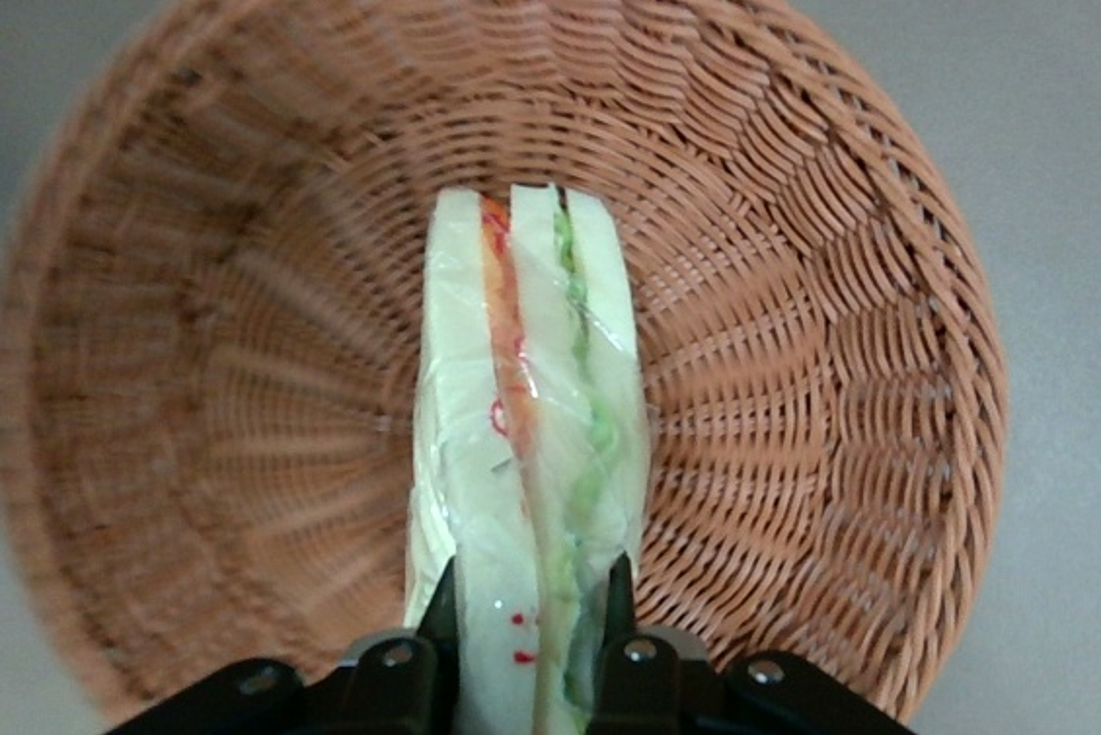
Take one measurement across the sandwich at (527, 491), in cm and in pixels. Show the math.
Actual size ≈ 4.7 cm
Edges: (413, 487), (644, 497)
Size in pixels = √((644 − 413)² + (497 − 487)²) = 231 px
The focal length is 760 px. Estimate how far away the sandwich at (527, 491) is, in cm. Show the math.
Depth = focal length × actual size / size in pixels = 760 × 4.7 / 231 = 15.5 cm
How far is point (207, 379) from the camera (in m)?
0.259
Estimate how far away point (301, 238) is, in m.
0.250
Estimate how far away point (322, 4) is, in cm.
20.7
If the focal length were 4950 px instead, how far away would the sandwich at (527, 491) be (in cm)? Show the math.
Depth = focal length × actual size / size in pixels = 4950 × 4.7 / 231 = 100.7 cm
